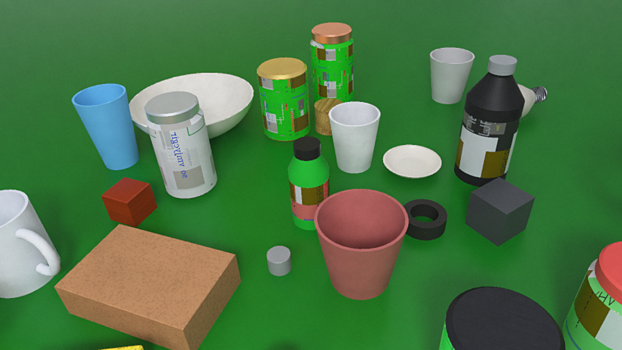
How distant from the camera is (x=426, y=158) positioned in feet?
2.095

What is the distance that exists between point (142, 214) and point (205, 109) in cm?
28.2

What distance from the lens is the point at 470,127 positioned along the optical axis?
0.557m

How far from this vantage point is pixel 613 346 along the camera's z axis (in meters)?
0.347

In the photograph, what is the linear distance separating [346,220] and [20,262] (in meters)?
0.335

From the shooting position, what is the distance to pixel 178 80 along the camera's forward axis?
79.7 cm

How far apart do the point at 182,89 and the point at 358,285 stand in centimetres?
52.2

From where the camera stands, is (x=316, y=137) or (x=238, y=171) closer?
(x=238, y=171)

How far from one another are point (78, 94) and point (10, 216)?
199mm

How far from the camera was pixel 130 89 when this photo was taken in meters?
0.889

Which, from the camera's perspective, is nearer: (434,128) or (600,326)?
(600,326)

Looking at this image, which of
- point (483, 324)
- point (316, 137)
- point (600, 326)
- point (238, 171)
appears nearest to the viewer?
point (483, 324)

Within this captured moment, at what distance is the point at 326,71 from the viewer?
70.9cm

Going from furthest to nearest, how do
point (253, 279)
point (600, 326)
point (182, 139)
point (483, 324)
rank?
point (182, 139)
point (253, 279)
point (600, 326)
point (483, 324)

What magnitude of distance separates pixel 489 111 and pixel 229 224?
0.337 metres

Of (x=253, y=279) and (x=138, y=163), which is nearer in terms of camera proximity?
(x=253, y=279)

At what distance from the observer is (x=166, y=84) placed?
0.789 metres

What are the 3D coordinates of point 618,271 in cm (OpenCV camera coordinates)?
(22.8, 7.1, 33.8)

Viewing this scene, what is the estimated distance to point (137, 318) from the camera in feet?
1.339

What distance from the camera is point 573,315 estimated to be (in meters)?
0.382

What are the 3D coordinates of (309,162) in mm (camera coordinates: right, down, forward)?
(-2, -14, 494)

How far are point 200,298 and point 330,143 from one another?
0.349 m

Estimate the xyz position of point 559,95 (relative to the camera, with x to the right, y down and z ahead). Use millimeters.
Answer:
(426, -137, 781)
